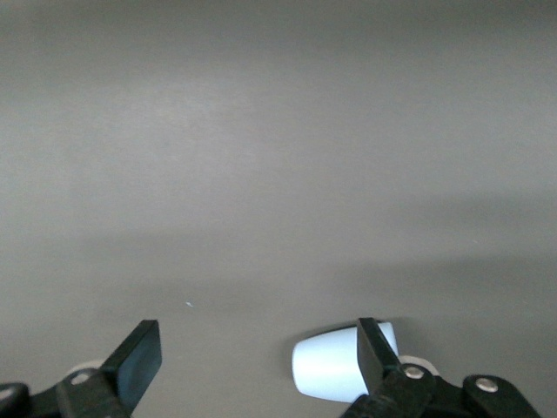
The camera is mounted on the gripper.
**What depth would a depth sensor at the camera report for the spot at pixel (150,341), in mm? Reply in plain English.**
The camera sees the spot at pixel (150,341) at a depth of 141 millimeters.

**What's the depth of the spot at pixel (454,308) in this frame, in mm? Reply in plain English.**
The z-distance from the camera to the spot at pixel (454,308) is 362 millimeters.

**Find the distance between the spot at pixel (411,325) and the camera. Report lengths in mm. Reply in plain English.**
Seen from the camera, the spot at pixel (411,325) lies at a depth of 374 millimeters.

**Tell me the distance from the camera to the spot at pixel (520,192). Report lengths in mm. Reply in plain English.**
From the lens, the spot at pixel (520,192) is about 332 millimeters away.

